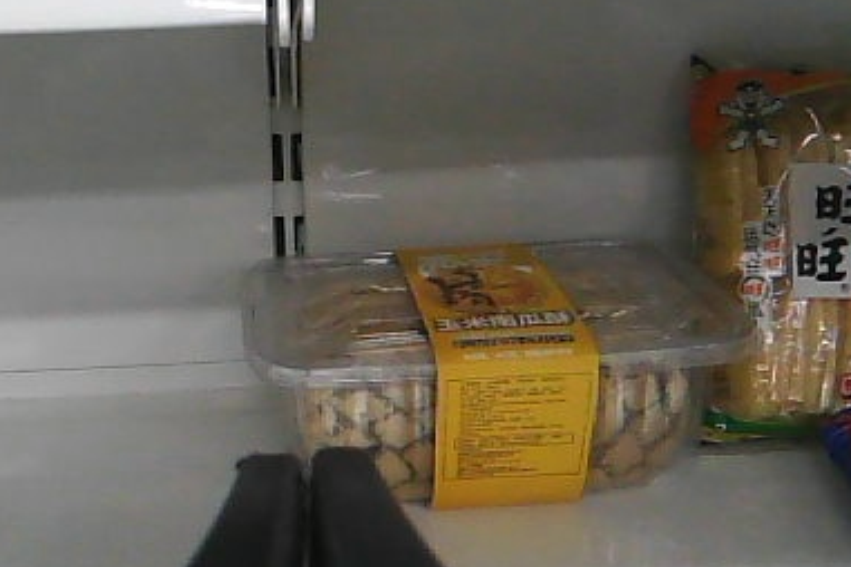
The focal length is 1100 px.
How far is the yellow label at (x=517, y=358) from where the picture was taken, in inches? Depth: 19.2 in.
Could you tell me the width of the yellow label at (x=517, y=358), in inches? Probably around 2.8 in.
